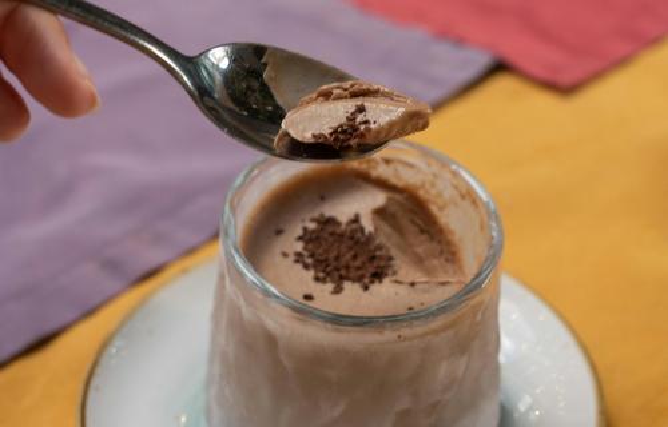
Operator: How far does the glass rim extend at its longest, in centimetres? Format: JSON
Robot: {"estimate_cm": 6.6}
Operator: Need to know how long the chocolate mousse on spoon near 349,120 is before moving on. I need it in centimetres. Format: JSON
Robot: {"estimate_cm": 3.7}
Operator: Please estimate how far the creamy dessert near 352,244 lies from the chocolate mousse on spoon near 349,120. I need it in centimetres. Format: JSON
Robot: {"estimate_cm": 4.0}
